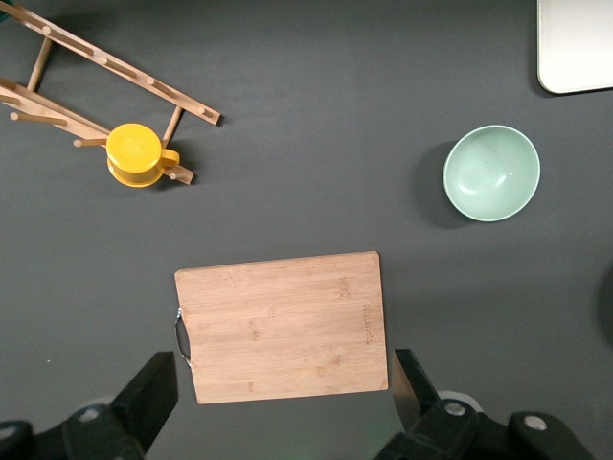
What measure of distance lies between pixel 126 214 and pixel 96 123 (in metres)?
0.148

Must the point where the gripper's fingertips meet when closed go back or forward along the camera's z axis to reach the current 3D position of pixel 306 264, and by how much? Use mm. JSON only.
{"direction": "forward", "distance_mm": 429}

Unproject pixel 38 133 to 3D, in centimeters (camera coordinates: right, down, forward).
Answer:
(-43.0, -15.9, 58.4)

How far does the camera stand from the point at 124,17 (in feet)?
1.812

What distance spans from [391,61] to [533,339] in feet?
1.660

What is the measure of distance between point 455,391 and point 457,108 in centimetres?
46.8

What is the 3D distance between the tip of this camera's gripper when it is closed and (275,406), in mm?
543

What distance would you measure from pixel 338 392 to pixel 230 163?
42.0 centimetres

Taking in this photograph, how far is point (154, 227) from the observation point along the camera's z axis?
0.604 meters

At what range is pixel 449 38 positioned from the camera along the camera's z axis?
0.545m

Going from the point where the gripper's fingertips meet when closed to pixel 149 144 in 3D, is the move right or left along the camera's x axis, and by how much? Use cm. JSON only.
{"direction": "left", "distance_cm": 20.1}

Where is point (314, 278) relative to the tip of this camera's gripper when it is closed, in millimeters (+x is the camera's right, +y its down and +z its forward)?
(19, 9, 431)

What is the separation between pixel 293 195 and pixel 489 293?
0.358 metres

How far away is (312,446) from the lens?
2.162ft

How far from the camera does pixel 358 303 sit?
0.599m

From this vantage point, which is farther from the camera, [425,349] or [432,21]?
[425,349]

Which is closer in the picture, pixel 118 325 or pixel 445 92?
pixel 445 92

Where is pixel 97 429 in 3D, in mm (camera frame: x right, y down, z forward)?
(-56, 52, 98)

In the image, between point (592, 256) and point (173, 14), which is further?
point (592, 256)

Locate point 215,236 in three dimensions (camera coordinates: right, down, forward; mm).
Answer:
(-152, 3, 603)

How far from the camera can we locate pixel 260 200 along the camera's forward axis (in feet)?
1.941

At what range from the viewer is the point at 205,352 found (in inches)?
24.69

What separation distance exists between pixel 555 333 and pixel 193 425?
0.642 m

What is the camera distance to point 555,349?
24.31 inches

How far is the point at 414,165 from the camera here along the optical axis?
576 millimetres
